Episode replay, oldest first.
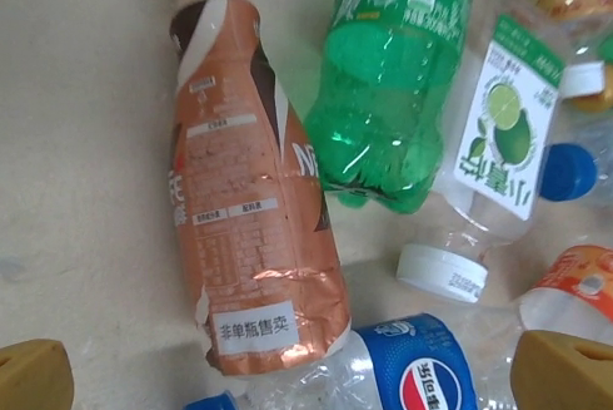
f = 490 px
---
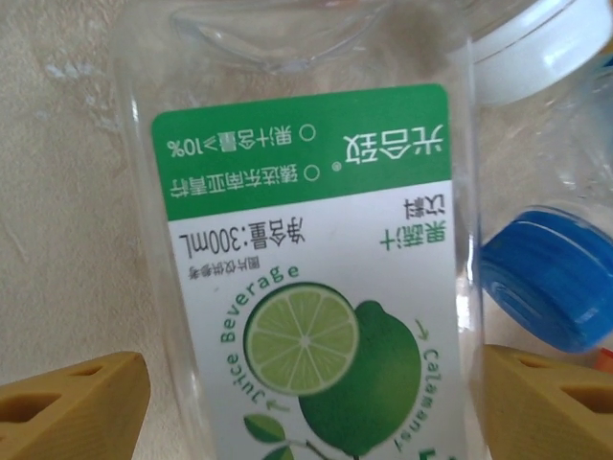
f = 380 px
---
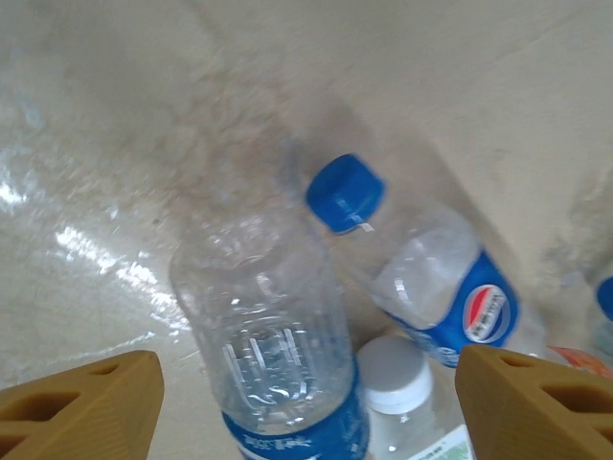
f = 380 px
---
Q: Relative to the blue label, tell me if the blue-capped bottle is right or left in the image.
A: right
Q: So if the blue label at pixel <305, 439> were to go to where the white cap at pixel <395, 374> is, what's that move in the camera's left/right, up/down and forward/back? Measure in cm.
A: 4.7 right, 0.8 up, 4.5 forward
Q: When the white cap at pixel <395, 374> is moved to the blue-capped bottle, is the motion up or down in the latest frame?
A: up
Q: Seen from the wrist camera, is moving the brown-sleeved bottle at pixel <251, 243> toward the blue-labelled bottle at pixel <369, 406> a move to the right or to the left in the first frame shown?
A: right
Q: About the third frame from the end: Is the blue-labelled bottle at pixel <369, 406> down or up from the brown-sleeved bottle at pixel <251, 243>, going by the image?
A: down
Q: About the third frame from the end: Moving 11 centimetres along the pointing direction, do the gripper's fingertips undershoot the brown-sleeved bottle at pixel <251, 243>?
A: no
